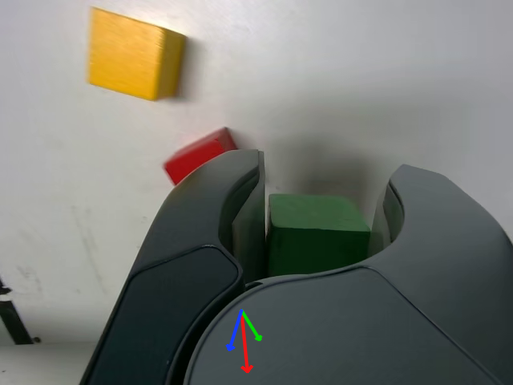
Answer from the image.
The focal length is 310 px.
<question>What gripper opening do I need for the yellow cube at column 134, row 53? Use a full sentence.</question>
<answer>The real width of the yellow cube at column 134, row 53 is roughly 4 cm.</answer>
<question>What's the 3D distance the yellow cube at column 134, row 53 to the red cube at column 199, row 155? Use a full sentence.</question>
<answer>As the crow flies, the yellow cube at column 134, row 53 to the red cube at column 199, row 155 is 7 cm.</answer>
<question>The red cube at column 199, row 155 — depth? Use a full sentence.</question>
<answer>From the lens, the red cube at column 199, row 155 is about 20 cm away.</answer>
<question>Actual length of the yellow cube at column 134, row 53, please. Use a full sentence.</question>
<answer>The longest side of the yellow cube at column 134, row 53 is approximately 6 cm.</answer>
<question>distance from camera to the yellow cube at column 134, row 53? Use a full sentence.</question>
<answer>From where the picture was taken, the yellow cube at column 134, row 53 is about 17 cm away.</answer>
